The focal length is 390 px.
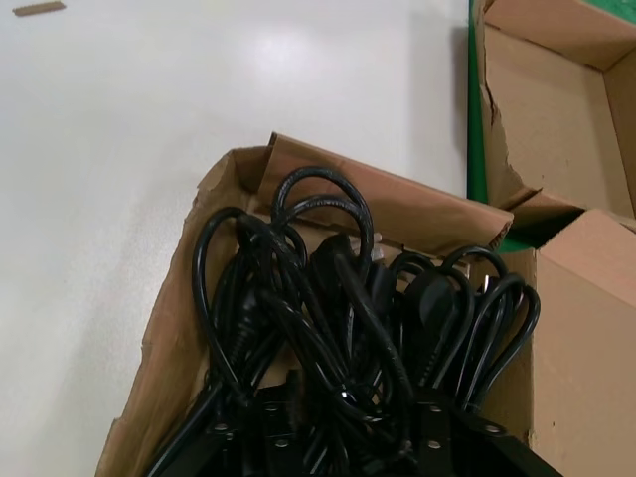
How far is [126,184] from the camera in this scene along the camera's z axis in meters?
0.258

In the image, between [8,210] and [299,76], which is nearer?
[8,210]

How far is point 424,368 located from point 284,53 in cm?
27.5

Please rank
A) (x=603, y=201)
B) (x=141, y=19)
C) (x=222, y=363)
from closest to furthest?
(x=222, y=363)
(x=141, y=19)
(x=603, y=201)

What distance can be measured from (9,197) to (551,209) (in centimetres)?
36.7

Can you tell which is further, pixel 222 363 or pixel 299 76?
pixel 299 76

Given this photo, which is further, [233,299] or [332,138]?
[332,138]

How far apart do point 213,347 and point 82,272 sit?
3.79 inches

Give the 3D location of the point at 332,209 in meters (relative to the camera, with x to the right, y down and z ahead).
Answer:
(0.008, -0.022, 0.267)

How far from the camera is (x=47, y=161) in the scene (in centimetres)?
24.8

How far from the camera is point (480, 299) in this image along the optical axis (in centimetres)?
24.5

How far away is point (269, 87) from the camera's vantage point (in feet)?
1.038

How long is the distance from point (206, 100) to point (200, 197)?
110mm

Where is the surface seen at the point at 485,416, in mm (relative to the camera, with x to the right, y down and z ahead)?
(109, 116, 254)

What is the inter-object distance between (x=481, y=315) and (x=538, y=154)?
0.696 ft

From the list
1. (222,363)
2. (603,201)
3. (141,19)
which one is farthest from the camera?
(603,201)

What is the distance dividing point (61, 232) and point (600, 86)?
0.542 metres

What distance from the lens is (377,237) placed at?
0.283 metres

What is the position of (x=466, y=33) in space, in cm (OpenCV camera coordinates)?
(15.6, -22.1, 41.0)

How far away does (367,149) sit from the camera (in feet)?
1.055

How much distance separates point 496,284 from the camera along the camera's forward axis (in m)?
0.248

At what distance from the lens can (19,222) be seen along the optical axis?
0.232 meters

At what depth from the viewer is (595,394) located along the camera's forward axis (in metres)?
0.264
